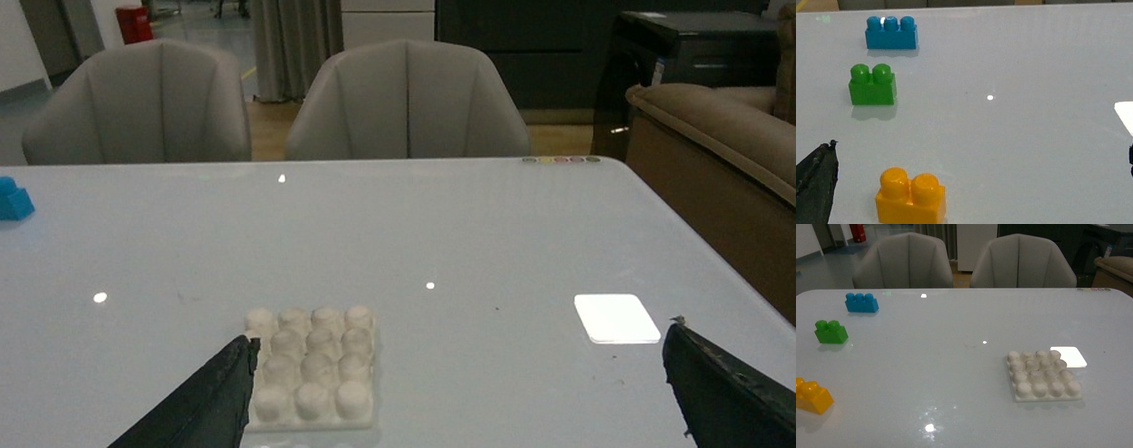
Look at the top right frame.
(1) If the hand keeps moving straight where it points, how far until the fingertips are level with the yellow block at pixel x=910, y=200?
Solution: 16.1 cm.
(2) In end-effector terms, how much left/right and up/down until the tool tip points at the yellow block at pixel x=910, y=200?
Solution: Left 3.8 cm / down 22.4 cm.
